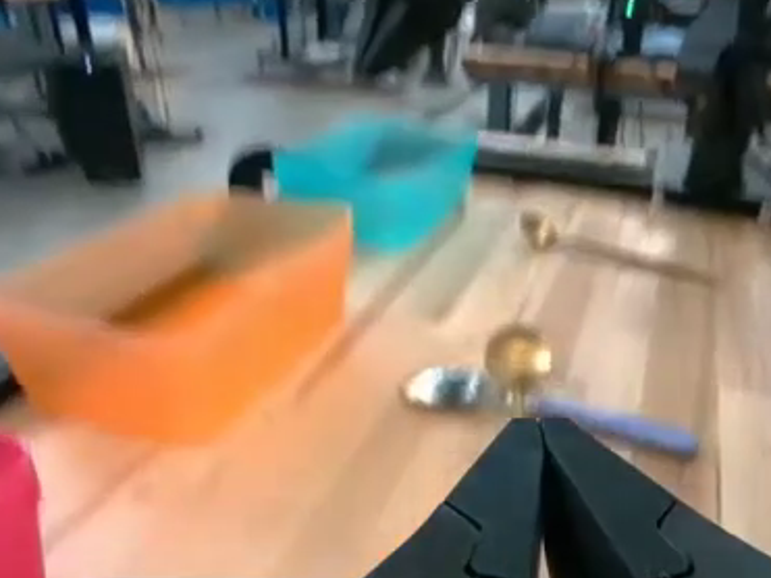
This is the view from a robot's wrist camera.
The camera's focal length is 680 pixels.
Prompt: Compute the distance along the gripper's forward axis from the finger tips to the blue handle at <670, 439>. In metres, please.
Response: 0.214

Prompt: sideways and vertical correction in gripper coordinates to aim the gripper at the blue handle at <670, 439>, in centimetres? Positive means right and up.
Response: (8.6, -11.6)

